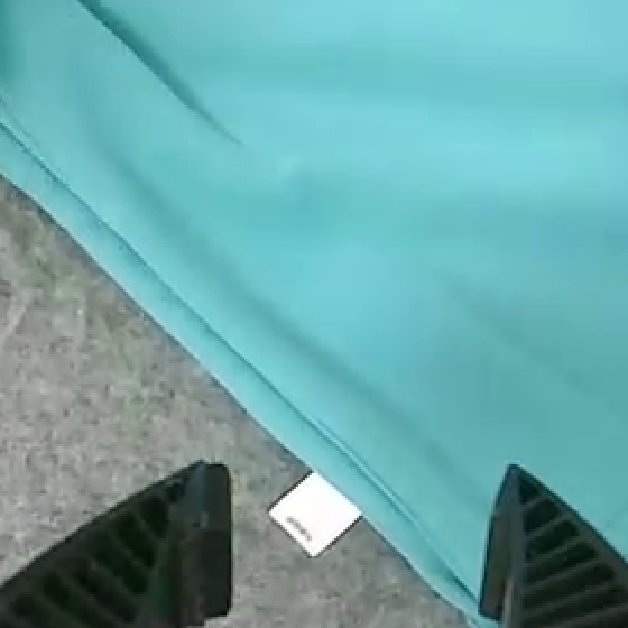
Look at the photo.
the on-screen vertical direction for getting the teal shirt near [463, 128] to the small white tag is down
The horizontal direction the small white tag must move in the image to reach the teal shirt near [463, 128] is right.
